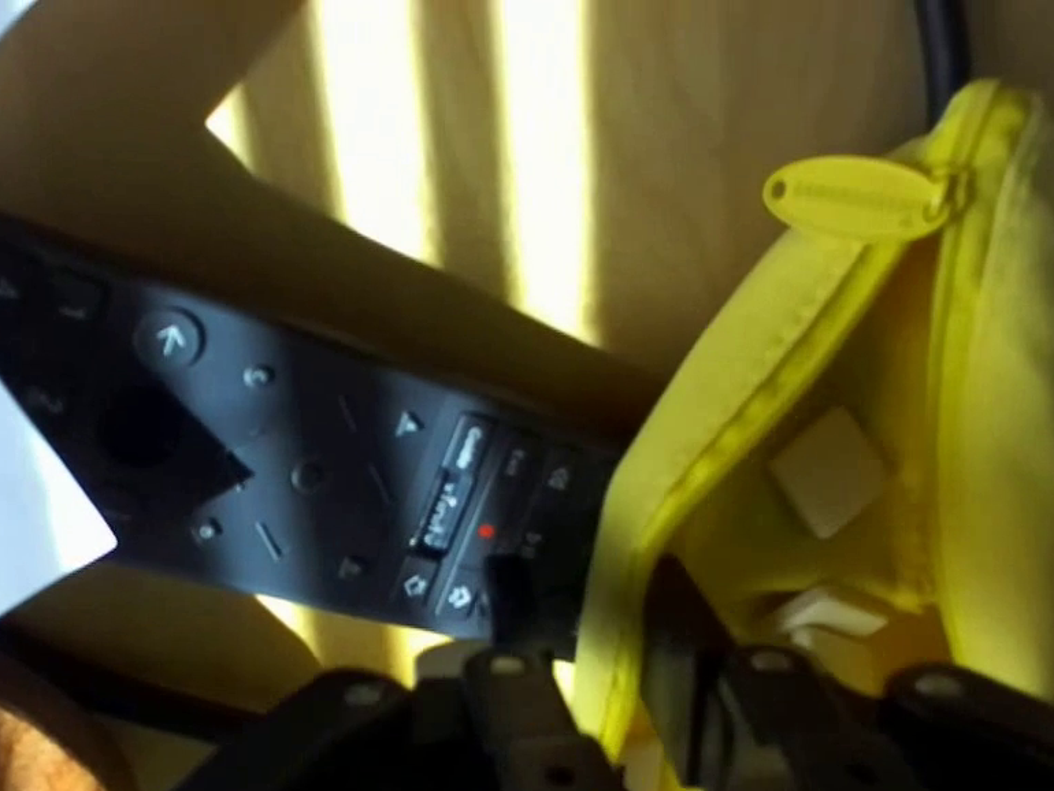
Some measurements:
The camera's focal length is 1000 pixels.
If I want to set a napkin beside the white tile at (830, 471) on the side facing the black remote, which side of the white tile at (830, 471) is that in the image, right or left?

left

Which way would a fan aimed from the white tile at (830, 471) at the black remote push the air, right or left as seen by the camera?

left

